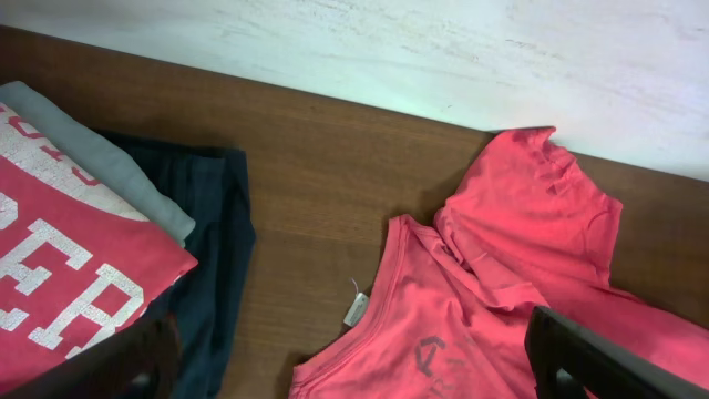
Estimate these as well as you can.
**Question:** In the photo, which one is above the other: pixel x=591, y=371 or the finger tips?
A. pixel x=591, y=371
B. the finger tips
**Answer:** B.

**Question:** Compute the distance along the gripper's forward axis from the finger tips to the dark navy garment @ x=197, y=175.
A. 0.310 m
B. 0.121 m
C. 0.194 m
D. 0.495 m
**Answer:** C.

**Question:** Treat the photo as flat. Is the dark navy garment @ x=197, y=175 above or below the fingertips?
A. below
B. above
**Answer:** B.

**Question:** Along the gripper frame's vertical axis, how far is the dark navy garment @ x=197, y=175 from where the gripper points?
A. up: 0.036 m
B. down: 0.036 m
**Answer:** B.

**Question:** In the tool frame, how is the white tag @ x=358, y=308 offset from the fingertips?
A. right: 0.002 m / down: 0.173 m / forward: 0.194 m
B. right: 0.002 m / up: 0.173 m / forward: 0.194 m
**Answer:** A.

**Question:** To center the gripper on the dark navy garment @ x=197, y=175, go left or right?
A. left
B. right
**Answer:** A.

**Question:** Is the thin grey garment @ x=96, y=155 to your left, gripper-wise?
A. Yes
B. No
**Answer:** A.

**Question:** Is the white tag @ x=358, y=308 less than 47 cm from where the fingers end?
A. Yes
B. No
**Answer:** A.

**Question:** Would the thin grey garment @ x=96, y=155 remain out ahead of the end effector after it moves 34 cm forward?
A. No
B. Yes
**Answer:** A.

